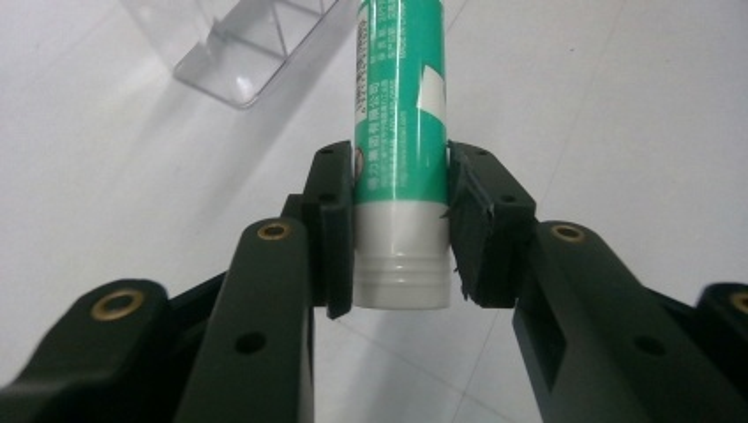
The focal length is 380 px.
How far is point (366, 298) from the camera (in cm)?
8.6
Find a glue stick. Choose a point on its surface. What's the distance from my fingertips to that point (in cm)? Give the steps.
Where the fingertips would meet: at (391, 195), depth ≈ 10.8 cm
Glue stick: at (401, 274), depth ≈ 8.4 cm
Ahead = object depth - fingertip depth = 8.4 - 10.8 = -2.4 cm
Right of the fingertips ≈ 0.1 cm
Down from the fingertips ≈ 1.8 cm
Total distance = √(ahead² + right² + down²) = √((-2.4)² + 0.1² + 1.8²) = 3.0 cm
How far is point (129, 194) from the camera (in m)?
0.195
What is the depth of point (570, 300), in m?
0.062
